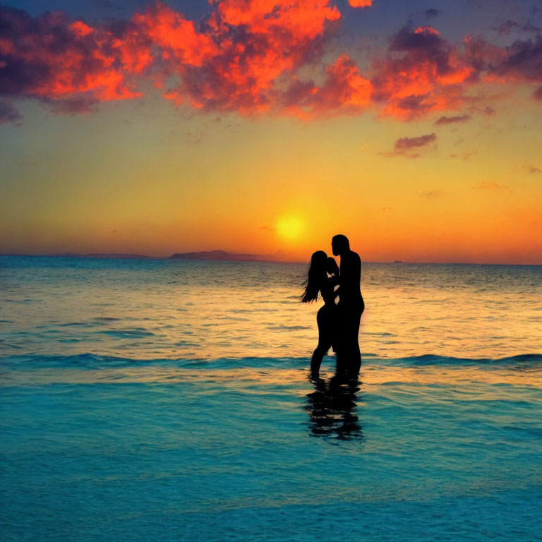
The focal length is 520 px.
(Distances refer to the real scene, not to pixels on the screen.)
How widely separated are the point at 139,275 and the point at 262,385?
74157 millimetres

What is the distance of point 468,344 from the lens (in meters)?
14.3

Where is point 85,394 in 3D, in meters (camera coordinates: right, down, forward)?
(-2.81, 1.86, 7.85)

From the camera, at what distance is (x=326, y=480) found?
438 centimetres

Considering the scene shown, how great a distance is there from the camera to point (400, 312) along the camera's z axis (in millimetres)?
24000

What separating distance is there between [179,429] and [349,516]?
277 cm

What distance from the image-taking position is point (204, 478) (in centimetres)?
446

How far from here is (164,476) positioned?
450 centimetres

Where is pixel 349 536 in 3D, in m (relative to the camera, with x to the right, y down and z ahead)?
(0.52, 1.75, 3.42)

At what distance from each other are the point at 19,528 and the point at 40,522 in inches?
5.7

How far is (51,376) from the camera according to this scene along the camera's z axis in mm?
9234

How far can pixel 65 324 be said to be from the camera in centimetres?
1702

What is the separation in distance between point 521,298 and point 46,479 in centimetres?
3814

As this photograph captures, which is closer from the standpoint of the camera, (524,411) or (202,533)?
(202,533)

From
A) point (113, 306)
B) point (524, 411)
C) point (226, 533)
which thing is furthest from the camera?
point (113, 306)

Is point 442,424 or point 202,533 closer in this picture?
point 202,533

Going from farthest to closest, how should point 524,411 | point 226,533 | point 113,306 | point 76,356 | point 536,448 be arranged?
point 113,306
point 76,356
point 524,411
point 536,448
point 226,533

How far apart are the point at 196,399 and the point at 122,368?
3.29 meters

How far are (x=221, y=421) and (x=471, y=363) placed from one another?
705 cm

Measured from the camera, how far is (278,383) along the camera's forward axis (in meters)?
8.73

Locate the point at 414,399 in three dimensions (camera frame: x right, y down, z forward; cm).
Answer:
(212, 190, 766)

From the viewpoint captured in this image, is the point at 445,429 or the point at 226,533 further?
the point at 445,429

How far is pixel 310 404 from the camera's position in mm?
7168
